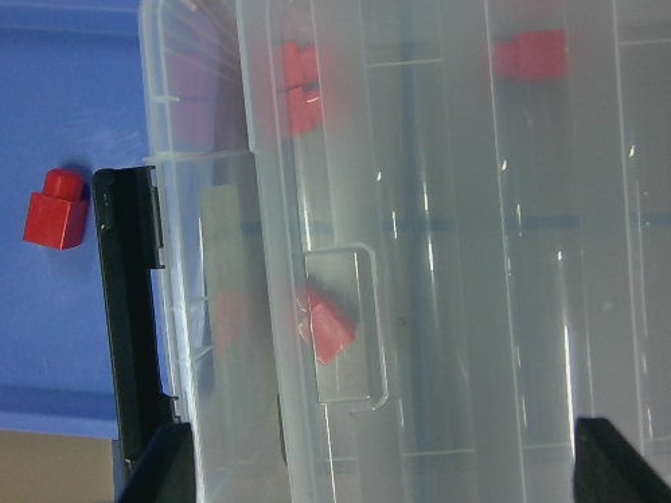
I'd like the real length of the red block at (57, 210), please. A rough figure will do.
6 cm.

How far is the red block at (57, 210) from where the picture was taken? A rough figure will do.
46 cm.

